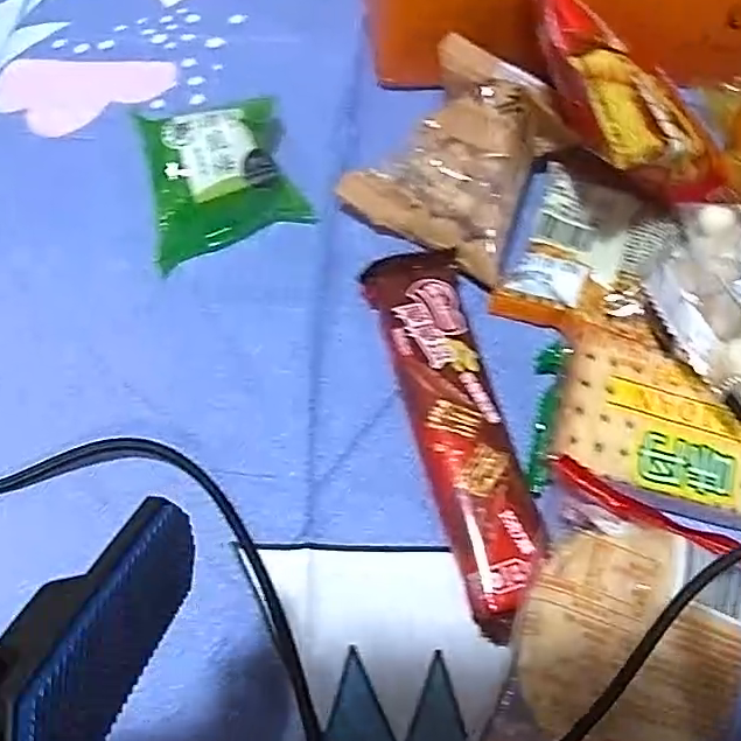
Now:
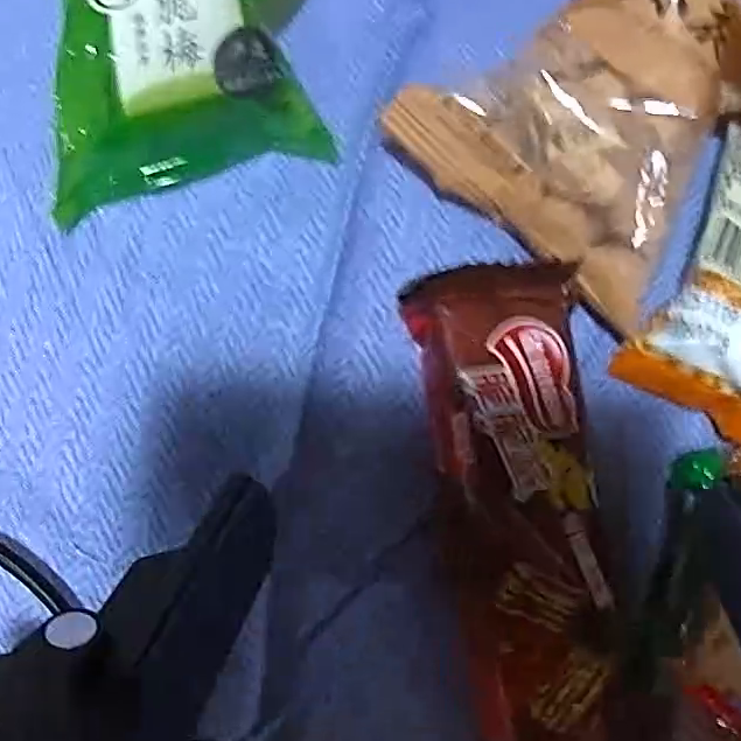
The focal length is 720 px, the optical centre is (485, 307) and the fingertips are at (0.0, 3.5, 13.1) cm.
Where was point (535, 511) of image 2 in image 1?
[446, 373]
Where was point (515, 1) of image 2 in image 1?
[408, 113]
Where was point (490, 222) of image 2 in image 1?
[406, 240]
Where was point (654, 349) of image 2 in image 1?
[509, 291]
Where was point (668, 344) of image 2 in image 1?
[516, 286]
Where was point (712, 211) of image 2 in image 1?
[537, 211]
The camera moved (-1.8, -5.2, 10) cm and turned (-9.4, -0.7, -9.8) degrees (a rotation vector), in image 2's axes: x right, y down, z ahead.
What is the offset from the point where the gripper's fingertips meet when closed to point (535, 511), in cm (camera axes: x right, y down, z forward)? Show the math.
In image 1: (446, 373)
Lens distortion: small
Without the rotation = (446, 373) rotated by (9.4, 0.7, 9.8) degrees = (454, 248)
Shift in y = 248 - 511 = -263 px
Pixels from centre = 248 - 307 = -59 px
Depth = (focal length · move down - pixels from centre · move ahead) / shift = (720 · (-5.2) - (-59) · 10) / (-263) = (-3744 - (-590)) / (-263) = -3154 / (-263) = 12.0 cm
Right of the camera = (x - centre x) · depth / focal length = (535 - 485) · 12.0 / 720 = 0.8 cm
Down from the camera = (y - centre y) · depth / focal length = (511 - 307) · 12.0 / 720 = 3.4 cm
Offset = (right, down, depth) - fingertips = (0.8, 3.4, 12.0) - (0.0, 3.5, 13.1) = (0.8, -0.1, -1.1) cm
Between the fingers? yes
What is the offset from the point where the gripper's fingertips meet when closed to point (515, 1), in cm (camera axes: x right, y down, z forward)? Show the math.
In image 1: (408, 113)
Lens distortion: too large to triangulate
Estimated depth ≈ 17.2 cm
Right of the camera ≈ 0.7 cm
Down from the camera ≈ -7.8 cm
Offset = (right, down, depth) - fingertips = (0.7, -7.8, 17.2) - (0.0, 3.5, 13.1) = (0.7, -11.3, 4.1) cm
Between the fingers? no
